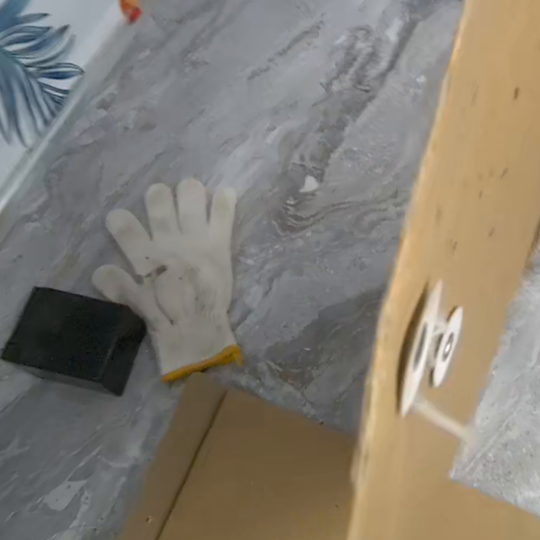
Prompt: how long is the small black block located at (73, 339)
(A) 48 centimetres
(B) 11 centimetres
(C) 23 centimetres
Response: B

Prompt: Work out how far the white glove located at (184, 281) is from the camera's viewpoint.
(A) 93 centimetres
(B) 33 centimetres
(C) 55 centimetres
Response: C

Prompt: how far away is the white glove located at (184, 281) from the small black block located at (73, 339)
(A) 11 centimetres
(B) 78 centimetres
(C) 41 centimetres
(D) 21 centimetres
Response: A

